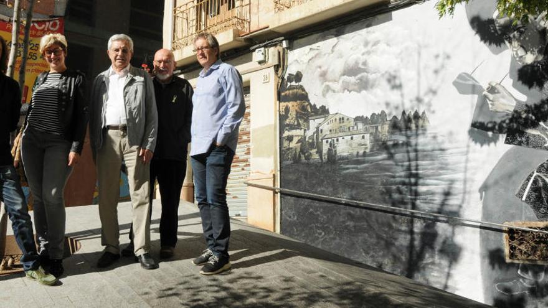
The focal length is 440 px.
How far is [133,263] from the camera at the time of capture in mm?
4359

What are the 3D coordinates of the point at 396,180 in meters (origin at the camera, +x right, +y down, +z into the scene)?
(1.95, 0.42, 7.02)

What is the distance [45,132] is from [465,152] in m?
5.36

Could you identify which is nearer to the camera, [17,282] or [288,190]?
[17,282]

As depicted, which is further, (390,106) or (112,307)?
(390,106)

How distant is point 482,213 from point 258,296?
3844 mm

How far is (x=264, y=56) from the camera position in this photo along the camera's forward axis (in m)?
9.28

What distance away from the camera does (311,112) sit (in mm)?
8430

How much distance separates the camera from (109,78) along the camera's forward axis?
432 cm

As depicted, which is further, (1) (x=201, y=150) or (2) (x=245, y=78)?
(2) (x=245, y=78)

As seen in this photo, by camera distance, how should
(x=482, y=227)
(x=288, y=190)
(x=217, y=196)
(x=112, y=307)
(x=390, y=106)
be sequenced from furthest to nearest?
1. (x=288, y=190)
2. (x=390, y=106)
3. (x=482, y=227)
4. (x=217, y=196)
5. (x=112, y=307)

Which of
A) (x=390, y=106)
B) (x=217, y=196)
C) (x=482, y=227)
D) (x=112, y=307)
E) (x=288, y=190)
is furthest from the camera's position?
(x=288, y=190)

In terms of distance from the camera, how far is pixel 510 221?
5863 millimetres

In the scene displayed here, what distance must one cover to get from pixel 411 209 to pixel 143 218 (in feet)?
14.0

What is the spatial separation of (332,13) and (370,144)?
251cm

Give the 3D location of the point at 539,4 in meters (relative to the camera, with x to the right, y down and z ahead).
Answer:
(2.50, -1.41, 4.16)

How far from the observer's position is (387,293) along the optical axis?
4.09m

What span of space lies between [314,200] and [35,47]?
9972 millimetres

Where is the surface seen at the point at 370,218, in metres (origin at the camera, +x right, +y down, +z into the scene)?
(1.59, 1.06, 7.30)

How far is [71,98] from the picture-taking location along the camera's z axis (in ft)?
13.3

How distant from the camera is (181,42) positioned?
38.2ft

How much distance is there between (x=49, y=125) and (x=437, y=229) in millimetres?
5283

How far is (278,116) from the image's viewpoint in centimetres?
907
